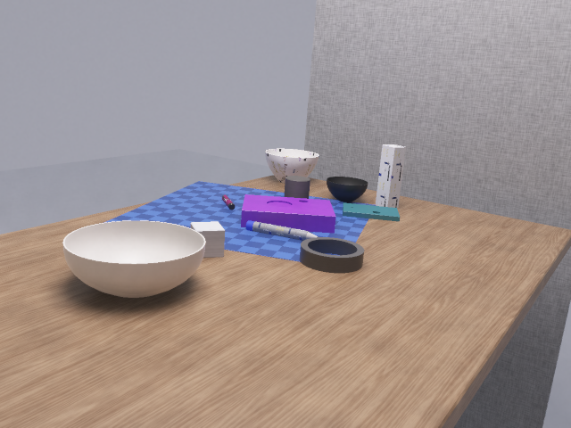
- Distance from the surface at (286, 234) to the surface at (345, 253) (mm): 118
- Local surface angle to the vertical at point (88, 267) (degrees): 7
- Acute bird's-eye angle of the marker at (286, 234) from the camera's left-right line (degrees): 21
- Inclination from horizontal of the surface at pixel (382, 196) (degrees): 90
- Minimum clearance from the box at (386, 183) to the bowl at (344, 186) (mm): 23
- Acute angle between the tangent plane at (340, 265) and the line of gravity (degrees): 0
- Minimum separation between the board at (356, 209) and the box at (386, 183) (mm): 17
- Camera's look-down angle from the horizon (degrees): 15
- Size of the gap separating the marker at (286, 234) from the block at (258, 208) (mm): 7
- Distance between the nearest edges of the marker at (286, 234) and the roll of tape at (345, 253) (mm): 38
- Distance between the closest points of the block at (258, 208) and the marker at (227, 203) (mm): 18
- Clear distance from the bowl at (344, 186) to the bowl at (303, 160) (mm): 89
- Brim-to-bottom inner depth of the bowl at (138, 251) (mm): 57
